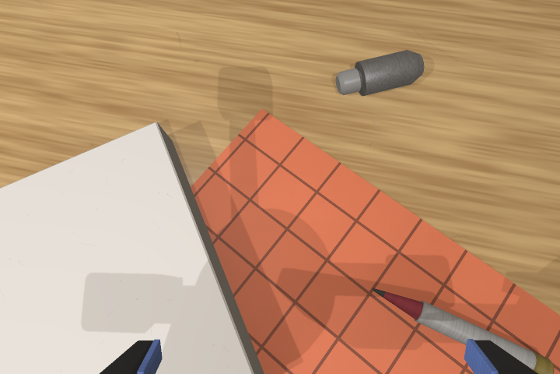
which way to nudge the arm for the plug, left or right
right
What's the left-right and up-down distance between where the gripper is pointing and the box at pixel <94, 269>, in cm? No need to be exact.
10 left / 0 up
How far left or right of the fingertips is the spot at pixel <505, 294>, in cm? No need to be exact.
10 right
To line the hand up with the spot at pixel <467, 51>, how far left or right, and how far up or down, in cm? No need to be exact.
11 right / 11 up
Do we move right or left to line up with the pen?
right
